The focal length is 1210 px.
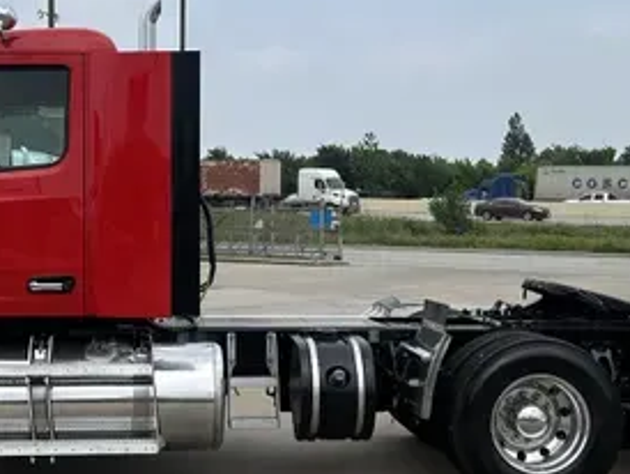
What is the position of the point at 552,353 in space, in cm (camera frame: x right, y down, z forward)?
(136, 67, 698)

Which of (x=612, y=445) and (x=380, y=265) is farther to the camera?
(x=380, y=265)

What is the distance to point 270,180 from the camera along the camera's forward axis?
6944 centimetres

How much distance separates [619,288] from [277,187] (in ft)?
144

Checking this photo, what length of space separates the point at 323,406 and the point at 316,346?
392 mm

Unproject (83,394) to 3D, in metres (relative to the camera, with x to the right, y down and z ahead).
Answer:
(-1.29, 0.88, 6.69)

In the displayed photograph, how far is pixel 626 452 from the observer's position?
8.82m

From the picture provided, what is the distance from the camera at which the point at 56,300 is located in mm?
6940

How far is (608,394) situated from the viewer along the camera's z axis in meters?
7.00

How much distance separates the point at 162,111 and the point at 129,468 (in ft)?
8.27

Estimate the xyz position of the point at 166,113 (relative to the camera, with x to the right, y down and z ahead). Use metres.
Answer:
(-0.85, -0.70, 6.92)

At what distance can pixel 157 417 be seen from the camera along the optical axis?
22.2ft

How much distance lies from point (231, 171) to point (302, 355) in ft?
213

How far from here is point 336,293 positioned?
75.5 feet

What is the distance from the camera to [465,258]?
39750mm

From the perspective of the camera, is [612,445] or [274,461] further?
[274,461]

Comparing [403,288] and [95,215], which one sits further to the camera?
[403,288]

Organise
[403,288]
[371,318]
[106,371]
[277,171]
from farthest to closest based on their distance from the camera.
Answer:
[277,171]
[403,288]
[371,318]
[106,371]

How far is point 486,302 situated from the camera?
67.2 ft

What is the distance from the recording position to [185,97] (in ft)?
22.8

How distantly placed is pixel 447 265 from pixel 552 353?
2768 centimetres

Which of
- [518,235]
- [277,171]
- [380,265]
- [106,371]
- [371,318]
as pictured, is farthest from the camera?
[277,171]

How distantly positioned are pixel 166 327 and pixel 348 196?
217 ft
